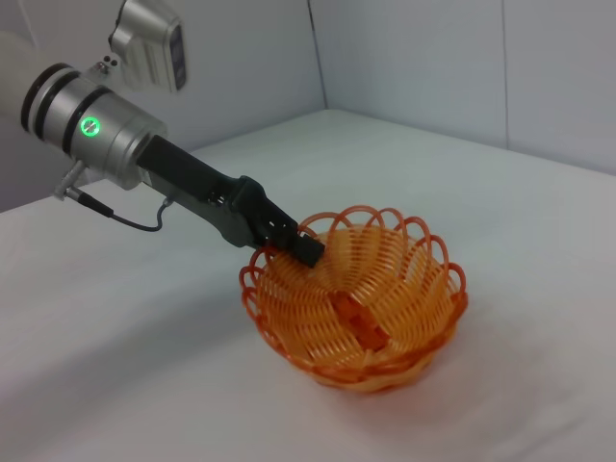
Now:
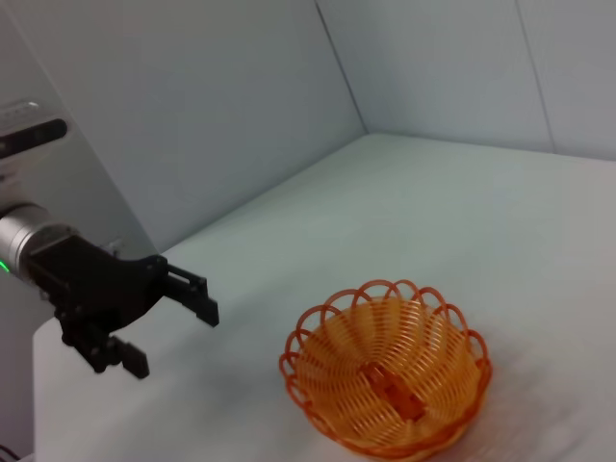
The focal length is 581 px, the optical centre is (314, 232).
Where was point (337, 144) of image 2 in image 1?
[296, 113]
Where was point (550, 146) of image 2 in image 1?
[504, 143]
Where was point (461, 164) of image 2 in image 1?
[417, 147]
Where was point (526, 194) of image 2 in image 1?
[476, 180]
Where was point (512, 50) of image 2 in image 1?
[488, 40]
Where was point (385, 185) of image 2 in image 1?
[339, 154]
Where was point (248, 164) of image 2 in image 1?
[202, 111]
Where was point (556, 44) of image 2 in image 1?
[532, 39]
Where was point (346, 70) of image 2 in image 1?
[319, 40]
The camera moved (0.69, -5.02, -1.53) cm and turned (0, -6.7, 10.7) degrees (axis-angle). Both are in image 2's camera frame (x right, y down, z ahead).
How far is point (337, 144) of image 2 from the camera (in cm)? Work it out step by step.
In image 1: (296, 113)
Lens distortion: small
With the camera's turn undone = (296, 113) rotated by (0, 6.7, -10.7) degrees = (342, 112)
Shift in y = 112 - 144 = -32 px
Pixels from centre = 112 - 232 = -120 px
Depth = (focal length × move down - pixels from centre × move ahead) / shift = (581 × (-5.02) - (-120) × (-1.53)) / (-32) = (-2916.62 - 183.6) / (-32) = -3100.22 / (-32) = 96.9 cm
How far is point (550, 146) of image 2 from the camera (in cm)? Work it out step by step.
In image 1: (504, 143)
Lens distortion: small
With the camera's turn undone = (504, 143) rotated by (0, 6.7, -10.7) degrees = (561, 97)
Shift in y = 97 - 146 = -49 px
Pixels from centre = 97 - 232 = -135 px
Depth = (focal length × move down - pixels from centre × move ahead) / shift = (581 × (-5.02) - (-135) × (-1.53)) / (-49) = (-2916.62 - 206.55) / (-49) = -3123.17 / (-49) = 63.7 cm
